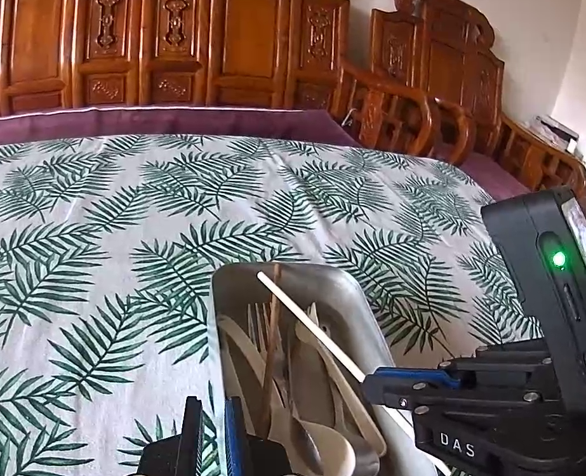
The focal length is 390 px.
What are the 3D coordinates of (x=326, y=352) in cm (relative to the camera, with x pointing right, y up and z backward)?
(2.8, -9.0, -30.2)

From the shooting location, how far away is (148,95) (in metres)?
1.169

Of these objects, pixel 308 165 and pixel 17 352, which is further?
pixel 308 165

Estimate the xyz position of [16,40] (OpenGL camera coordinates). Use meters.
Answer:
(-0.839, 0.716, -0.933)

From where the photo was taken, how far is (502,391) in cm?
15.1

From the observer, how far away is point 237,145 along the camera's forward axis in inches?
25.93

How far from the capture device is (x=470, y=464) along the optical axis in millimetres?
116

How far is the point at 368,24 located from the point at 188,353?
144.7 centimetres

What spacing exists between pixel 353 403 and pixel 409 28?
150.5 centimetres

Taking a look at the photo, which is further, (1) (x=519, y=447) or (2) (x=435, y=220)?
(2) (x=435, y=220)

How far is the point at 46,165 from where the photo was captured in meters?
0.494

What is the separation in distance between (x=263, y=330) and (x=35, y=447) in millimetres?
191

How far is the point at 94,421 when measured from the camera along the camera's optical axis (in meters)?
0.215

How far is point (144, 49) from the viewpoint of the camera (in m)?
1.100

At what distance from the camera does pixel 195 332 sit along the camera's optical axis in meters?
0.304

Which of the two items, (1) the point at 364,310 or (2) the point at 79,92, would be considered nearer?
(1) the point at 364,310

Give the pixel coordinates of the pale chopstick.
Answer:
(310,327)

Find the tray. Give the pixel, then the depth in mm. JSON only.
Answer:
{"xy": [367, 317], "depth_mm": 294}

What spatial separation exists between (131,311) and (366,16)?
1432mm
